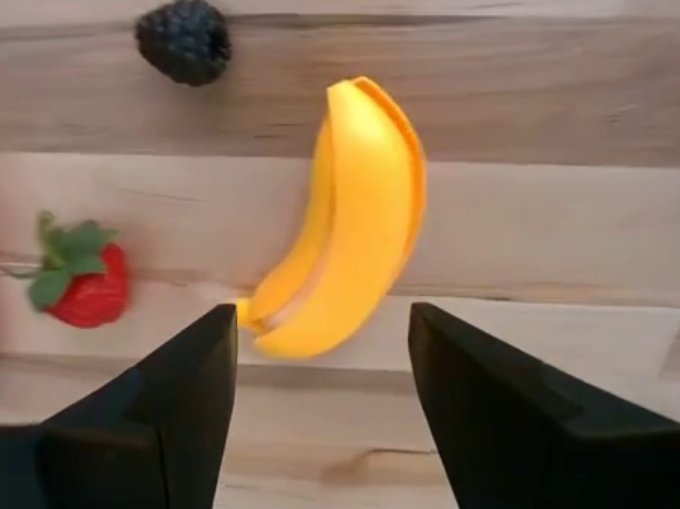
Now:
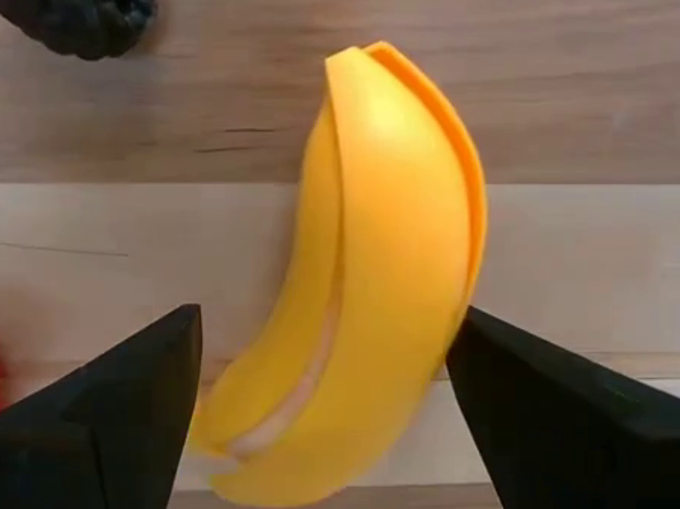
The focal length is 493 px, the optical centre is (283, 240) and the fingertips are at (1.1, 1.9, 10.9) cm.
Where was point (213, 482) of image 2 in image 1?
[255, 347]
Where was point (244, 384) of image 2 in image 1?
[274, 285]
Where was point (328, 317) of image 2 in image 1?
[323, 250]
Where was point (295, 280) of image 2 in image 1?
[309, 219]
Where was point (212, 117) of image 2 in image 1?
[262, 116]
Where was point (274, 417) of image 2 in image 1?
[289, 304]
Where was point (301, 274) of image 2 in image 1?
[310, 212]
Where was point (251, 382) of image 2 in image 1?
[279, 280]
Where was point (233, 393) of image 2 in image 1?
[267, 291]
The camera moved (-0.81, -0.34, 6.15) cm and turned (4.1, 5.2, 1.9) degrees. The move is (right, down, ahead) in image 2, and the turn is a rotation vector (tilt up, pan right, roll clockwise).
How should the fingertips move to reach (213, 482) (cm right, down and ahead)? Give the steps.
Same point in image 1: (255, 347)
Lens distortion: small
Corrected for the turn = (255, 347) rotated by (-4.1, -5.2, -1.9) degrees = (213, 387)
Shift in y = 387 − 482 = -95 px
Pixels from centre = 387 − 240 = 147 px
Depth = (focal length × move down − pixels from centre × move ahead) / shift = (493 × (-0.34) − 147 × 6.15) / (-95) = (-167.62 − 904.05) / (-95) = -1071.67 / (-95) = 11.3 cm
Right of the camera = (x − centre x) × depth / focal length = (213 − 283) × 11.3 / 493 = -1.6 cm
Down from the camera = (y − centre y) × depth / focal length = (482 − 240) × 11.3 / 493 = 5.5 cm
Offset = (right, down, depth) − fingertips = (-1.6, 5.5, 11.3) − (1.1, 1.9, 10.9) = (-2.7, 3.6, 0.4) cm
Between the fingers? no
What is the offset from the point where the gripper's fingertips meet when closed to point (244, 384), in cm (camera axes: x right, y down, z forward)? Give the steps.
Same point in image 1: (274, 285)
Lens distortion: small
Corrected for the turn = (274, 285) rotated by (-4.1, -5.2, -1.9) degrees = (231, 322)
Shift in y = 322 − 384 = -62 px
Pixels from centre = 322 − 240 = 82 px
Depth = (focal length × move down − pixels from centre × move ahead) / shift = (493 × (-0.34) − 82 × 6.15) / (-62) = (-167.62 − 504.3) / (-62) = -671.92 / (-62) = 10.8 cm
Right of the camera = (x − centre x) × depth / focal length = (244 − 283) × 10.8 / 493 = -0.9 cm
Down from the camera = (y − centre y) × depth / focal length = (384 − 240) × 10.8 / 493 = 3.2 cm
Offset = (right, down, depth) − fingertips = (-0.9, 3.2, 10.8) − (1.1, 1.9, 10.9) = (-2.0, 1.3, -0.1) cm
Between the fingers? maybe
